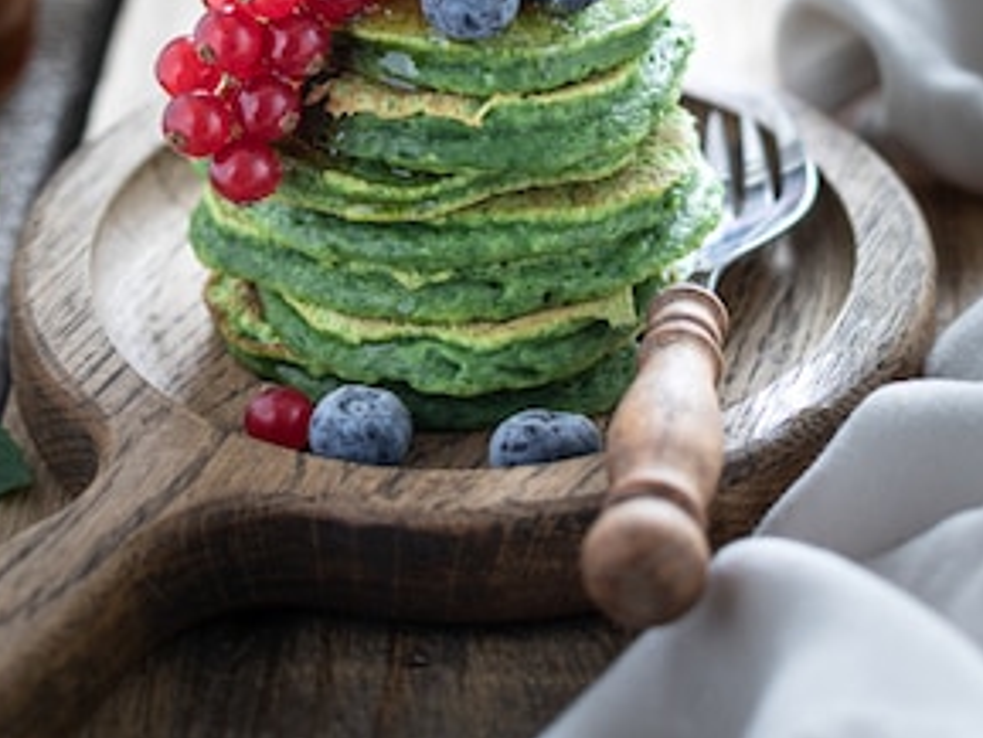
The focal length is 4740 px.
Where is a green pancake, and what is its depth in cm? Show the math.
Location: (477, 243)
Endpoints: (205, 263), (715, 215)
Size in the image = √((715 - 205)² + (263 - 215)²) = 512 px
Physical size ≈ 9.2 cm
Distance = focal length × physical size / size in the image = 4740 × 9.2 / 512 = 85.2 cm
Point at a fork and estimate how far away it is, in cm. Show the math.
Location: (685, 379)
Endpoints: (624, 624), (767, 100)
Size in the image = √((767 - 624)² + (624 - 100)²) = 543 px
Physical size ≈ 9.2 cm
Distance = focal length × physical size / size in the image = 4740 × 9.2 / 543 = 80.3 cm
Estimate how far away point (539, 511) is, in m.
0.82
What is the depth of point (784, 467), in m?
0.85
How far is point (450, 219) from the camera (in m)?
0.85
